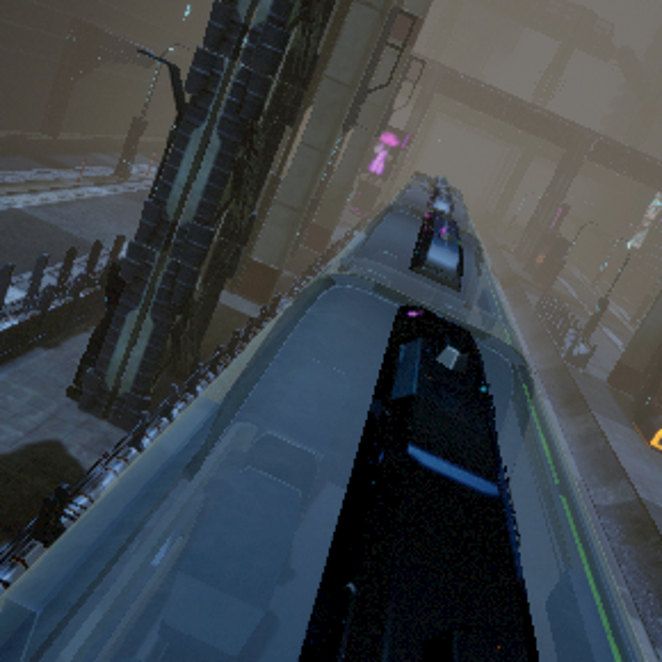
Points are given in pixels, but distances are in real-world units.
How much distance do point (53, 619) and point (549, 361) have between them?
108 feet

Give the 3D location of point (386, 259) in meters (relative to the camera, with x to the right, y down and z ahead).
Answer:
(0.90, -1.16, 11.91)

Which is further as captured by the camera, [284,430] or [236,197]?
[236,197]

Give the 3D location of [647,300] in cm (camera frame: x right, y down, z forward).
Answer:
(2369, -228, 5515)

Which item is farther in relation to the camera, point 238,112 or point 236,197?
point 236,197

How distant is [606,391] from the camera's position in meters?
30.2

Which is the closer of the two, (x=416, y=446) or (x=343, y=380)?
(x=416, y=446)

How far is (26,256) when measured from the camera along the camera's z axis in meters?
17.3

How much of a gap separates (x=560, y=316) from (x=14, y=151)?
25.7m

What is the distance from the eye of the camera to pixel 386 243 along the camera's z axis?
1395 cm

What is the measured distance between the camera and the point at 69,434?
11.2 m

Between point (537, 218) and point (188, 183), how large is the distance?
56.5 meters

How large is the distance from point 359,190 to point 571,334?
1816 centimetres

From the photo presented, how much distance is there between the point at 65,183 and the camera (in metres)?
24.9

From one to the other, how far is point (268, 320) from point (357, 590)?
1625cm

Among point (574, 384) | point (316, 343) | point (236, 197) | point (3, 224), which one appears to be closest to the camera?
point (316, 343)

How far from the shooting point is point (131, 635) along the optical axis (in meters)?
6.33

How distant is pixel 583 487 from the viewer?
1967 cm

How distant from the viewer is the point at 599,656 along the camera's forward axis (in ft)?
10.8

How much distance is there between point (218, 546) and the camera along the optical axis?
13.0 ft

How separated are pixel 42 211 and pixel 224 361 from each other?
9.99 meters

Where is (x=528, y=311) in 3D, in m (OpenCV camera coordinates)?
(11.59, -1.12, 43.14)

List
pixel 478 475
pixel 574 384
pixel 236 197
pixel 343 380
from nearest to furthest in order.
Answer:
1. pixel 478 475
2. pixel 343 380
3. pixel 236 197
4. pixel 574 384
